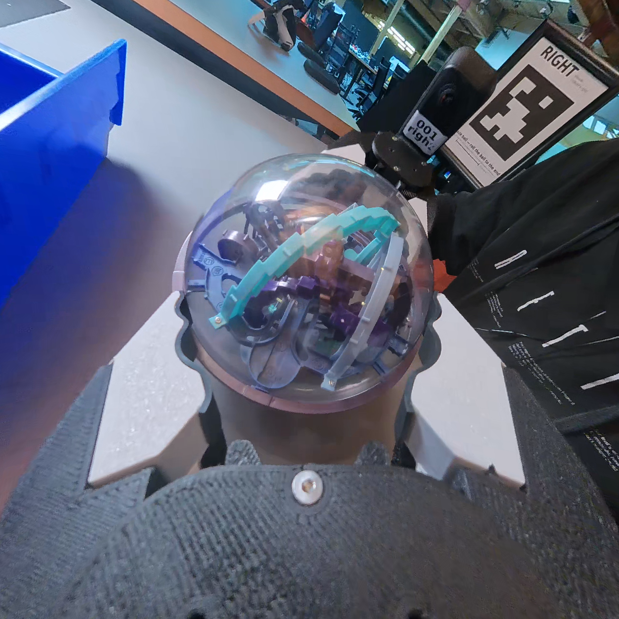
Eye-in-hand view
Of pixel x=371, y=428 and pixel x=149, y=22, the shallower in depth is pixel x=371, y=428.
The range from the camera to pixel x=318, y=164 is 138mm.
The distance between the lens and pixel x=49, y=282 is 173mm.
The distance of pixel x=149, y=22 from pixel x=366, y=243 is about 736mm.
The estimated depth of pixel x=76, y=113 from the camera is 165mm.
Of pixel x=366, y=243 and pixel x=476, y=192, nearest the camera position is pixel x=366, y=243.
